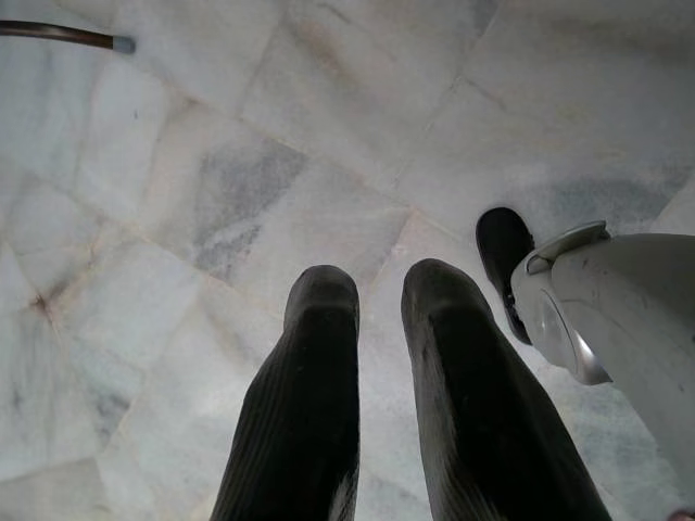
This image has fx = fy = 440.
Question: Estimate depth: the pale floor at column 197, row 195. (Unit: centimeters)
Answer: 74.8

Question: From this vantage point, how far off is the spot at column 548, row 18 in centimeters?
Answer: 59.1

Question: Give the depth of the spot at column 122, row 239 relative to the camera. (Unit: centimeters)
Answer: 80.3

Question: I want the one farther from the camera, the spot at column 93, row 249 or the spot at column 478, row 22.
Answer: spot at column 93, row 249

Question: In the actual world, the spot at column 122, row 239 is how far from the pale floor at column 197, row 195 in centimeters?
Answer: 17.8

